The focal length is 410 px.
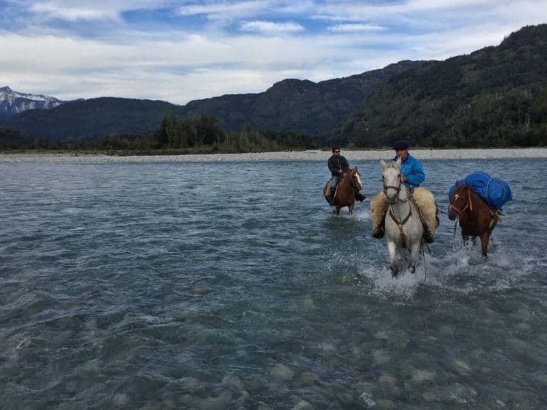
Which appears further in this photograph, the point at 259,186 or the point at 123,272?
the point at 259,186

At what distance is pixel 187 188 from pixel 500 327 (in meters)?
24.0

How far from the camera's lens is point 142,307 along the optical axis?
7934 mm

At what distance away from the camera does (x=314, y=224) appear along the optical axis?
16064 millimetres

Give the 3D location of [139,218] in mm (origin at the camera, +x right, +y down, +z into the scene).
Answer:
(-5742, 570, 17333)

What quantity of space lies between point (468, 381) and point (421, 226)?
4.11 meters

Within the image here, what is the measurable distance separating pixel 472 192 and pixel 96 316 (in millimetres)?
9258

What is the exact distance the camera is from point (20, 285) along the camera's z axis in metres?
9.11

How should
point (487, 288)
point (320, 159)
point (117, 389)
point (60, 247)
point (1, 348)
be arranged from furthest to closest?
1. point (320, 159)
2. point (60, 247)
3. point (487, 288)
4. point (1, 348)
5. point (117, 389)

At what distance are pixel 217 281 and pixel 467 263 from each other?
6282 millimetres

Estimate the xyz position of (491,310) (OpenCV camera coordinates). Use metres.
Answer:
(4.03, 1.95, 7.62)

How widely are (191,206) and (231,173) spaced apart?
2194 cm

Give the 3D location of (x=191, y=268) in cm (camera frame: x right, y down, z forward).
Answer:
(-209, 162, 1039)

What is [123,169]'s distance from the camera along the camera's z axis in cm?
5016

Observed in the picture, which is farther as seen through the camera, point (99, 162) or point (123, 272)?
point (99, 162)

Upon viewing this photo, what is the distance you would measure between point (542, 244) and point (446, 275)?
4.73 meters

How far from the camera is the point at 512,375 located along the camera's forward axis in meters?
5.57

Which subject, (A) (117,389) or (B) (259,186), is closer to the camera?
(A) (117,389)

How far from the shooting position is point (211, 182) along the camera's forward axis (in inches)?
1306

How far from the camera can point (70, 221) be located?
1655 centimetres

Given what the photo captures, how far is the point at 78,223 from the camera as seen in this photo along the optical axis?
1622 cm

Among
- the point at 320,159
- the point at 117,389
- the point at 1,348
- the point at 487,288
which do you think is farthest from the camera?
the point at 320,159

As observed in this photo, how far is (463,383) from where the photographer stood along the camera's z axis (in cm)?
542
